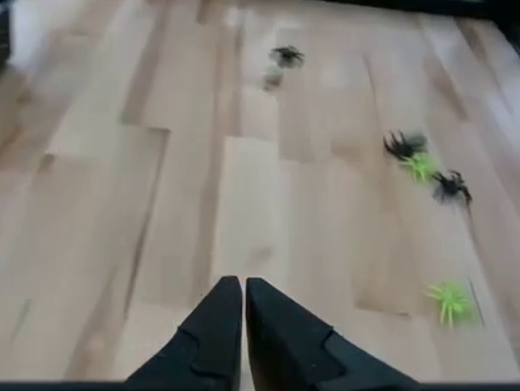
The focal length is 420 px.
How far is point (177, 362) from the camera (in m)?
0.063
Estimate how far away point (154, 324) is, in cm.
22.9
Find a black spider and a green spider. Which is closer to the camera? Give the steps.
Black spider: pixel (402, 148), depth ≈ 33.8 cm
Green spider: pixel (448, 294), depth ≈ 25.5 cm
Compare the depths: 25.5 < 33.8
Answer: green spider
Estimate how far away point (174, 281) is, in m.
0.247
